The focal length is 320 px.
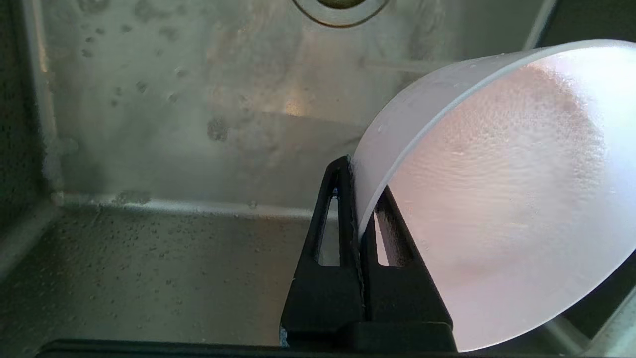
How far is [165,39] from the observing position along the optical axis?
0.28 metres

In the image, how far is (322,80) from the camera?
32.9 centimetres

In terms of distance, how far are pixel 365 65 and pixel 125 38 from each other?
222 mm

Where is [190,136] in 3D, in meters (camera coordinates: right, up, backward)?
(-0.128, 0.045, -0.319)

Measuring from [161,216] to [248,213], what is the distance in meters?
0.09

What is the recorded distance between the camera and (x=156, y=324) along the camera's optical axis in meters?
0.23

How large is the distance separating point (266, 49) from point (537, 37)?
11.78 inches

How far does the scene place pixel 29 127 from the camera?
10.80 inches

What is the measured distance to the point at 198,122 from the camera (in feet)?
1.04

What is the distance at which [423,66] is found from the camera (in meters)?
0.34

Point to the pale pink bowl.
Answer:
[502,199]

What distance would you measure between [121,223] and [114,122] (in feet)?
0.32

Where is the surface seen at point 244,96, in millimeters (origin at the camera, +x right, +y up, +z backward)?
(-73, 85, -317)

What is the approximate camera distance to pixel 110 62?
0.28m

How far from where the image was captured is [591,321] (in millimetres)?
273

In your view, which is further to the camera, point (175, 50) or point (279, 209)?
point (279, 209)

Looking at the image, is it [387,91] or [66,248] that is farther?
[387,91]
